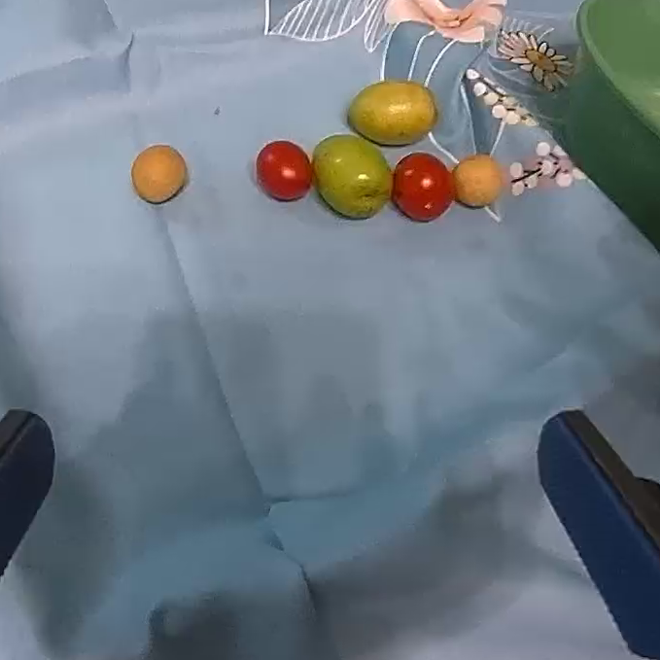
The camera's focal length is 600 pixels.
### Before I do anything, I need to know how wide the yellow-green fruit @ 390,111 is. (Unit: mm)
46 millimetres

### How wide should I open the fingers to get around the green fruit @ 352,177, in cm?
4.1 centimetres

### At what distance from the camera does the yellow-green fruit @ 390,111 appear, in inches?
11.6 inches

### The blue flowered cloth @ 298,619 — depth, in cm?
14.4 centimetres

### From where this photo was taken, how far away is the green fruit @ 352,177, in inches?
10.4 inches

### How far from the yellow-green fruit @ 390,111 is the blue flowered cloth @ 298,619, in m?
0.235 metres

